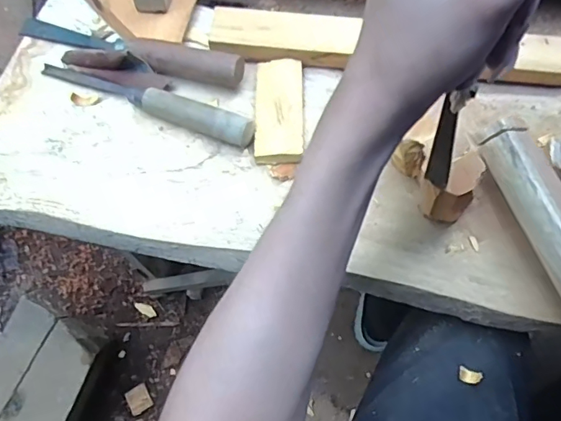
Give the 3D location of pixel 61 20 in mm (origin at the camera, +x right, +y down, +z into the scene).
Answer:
(-245, -213, 550)

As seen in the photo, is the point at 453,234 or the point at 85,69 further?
the point at 85,69

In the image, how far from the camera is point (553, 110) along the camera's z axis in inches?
19.78

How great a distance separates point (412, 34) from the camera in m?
0.205

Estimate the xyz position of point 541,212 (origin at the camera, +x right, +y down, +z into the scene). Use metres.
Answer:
(0.213, 0.001, 0.401)

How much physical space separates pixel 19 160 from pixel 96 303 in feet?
2.073

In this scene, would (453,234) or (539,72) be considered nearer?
(453,234)

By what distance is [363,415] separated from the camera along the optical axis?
436 millimetres

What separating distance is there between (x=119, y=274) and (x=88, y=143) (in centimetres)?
63.5

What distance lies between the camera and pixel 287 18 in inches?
20.01

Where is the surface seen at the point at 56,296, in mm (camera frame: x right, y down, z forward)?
(-488, 187, 1069)

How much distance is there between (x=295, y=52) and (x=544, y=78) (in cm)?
26.2

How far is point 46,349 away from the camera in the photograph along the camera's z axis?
837 mm

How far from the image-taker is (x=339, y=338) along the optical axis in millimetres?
1025

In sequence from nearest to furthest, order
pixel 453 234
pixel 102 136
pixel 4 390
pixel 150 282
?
1. pixel 453 234
2. pixel 102 136
3. pixel 4 390
4. pixel 150 282

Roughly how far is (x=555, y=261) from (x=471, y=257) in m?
0.070

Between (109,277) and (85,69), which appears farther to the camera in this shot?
(109,277)

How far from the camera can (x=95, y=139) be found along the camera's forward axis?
0.500 meters

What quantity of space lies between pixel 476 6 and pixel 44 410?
87.1 cm

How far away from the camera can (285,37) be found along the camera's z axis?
50.3 cm

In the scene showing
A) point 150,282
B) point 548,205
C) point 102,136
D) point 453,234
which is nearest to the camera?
point 548,205

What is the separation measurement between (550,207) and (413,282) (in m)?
0.127

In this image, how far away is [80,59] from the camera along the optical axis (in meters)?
0.509
